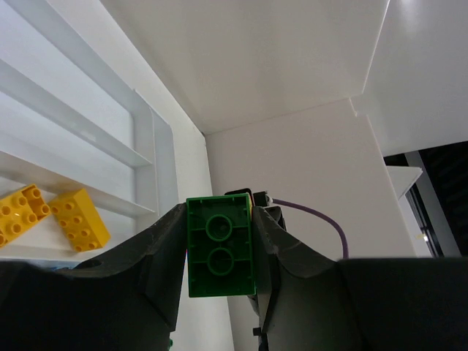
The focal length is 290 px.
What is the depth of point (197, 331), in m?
0.569
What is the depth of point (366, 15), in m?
0.631
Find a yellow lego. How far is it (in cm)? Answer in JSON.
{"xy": [74, 210], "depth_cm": 27.9}
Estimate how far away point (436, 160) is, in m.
3.342
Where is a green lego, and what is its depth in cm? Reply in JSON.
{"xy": [218, 224], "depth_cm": 14.4}
